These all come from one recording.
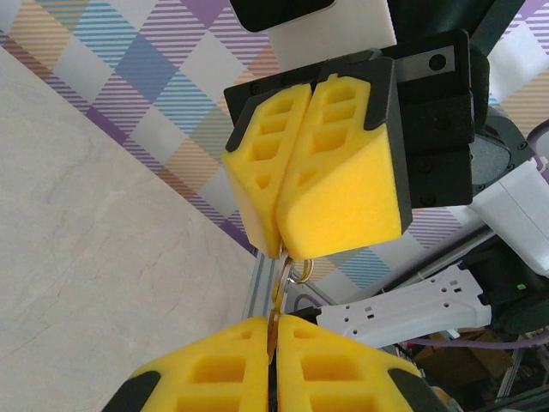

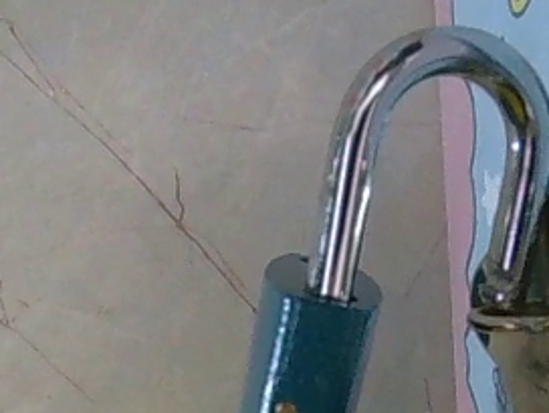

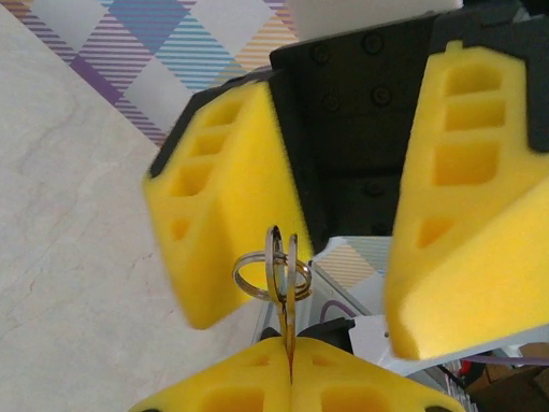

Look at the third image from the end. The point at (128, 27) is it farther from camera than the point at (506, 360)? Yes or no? no
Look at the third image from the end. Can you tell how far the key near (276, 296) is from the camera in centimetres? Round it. 9 cm
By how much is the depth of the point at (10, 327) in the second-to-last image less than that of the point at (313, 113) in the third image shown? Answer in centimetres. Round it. 2 cm
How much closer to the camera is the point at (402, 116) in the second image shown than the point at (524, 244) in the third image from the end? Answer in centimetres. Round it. 19 cm
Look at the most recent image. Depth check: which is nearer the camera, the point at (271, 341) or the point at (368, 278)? the point at (271, 341)
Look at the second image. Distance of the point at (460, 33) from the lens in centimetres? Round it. 7 cm
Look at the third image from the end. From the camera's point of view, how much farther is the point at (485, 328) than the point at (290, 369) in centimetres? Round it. 32 cm
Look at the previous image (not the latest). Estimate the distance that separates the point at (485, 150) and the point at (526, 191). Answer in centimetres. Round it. 3 cm
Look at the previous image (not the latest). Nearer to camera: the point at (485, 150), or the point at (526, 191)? the point at (526, 191)
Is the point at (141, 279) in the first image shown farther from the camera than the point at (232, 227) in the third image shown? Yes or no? yes
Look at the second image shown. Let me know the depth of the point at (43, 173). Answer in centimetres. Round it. 11 cm
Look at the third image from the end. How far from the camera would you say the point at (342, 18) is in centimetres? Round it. 13 cm
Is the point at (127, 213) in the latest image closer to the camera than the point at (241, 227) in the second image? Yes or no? no
